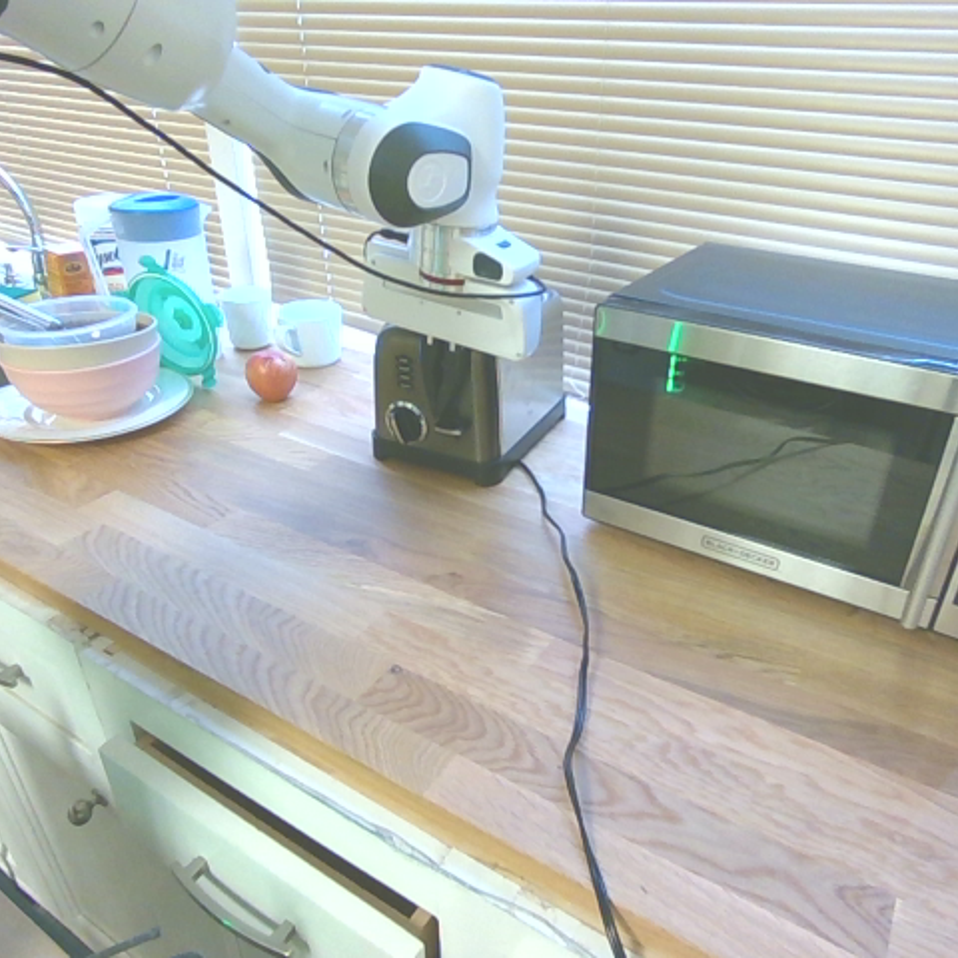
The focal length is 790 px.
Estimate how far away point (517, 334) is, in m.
0.76
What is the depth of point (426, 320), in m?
0.81
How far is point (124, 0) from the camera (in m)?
0.43
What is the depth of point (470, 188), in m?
0.68
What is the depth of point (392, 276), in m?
0.81
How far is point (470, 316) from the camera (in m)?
0.78
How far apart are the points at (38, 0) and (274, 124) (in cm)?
25.9
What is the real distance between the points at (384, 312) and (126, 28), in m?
0.41
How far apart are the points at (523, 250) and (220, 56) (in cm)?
32.9
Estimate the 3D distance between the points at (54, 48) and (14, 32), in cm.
1.9
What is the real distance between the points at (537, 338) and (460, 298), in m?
0.09
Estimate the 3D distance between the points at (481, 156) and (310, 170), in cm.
14.9
